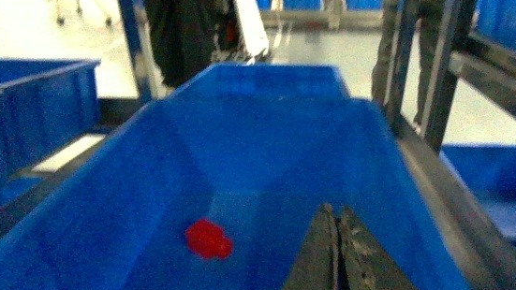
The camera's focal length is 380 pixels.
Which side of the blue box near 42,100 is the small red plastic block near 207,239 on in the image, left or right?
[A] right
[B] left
[A] right
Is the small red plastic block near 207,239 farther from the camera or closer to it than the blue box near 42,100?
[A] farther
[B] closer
[B] closer
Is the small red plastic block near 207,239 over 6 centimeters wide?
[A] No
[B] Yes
[A] No
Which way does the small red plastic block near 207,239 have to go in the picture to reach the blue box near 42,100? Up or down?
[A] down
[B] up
[B] up
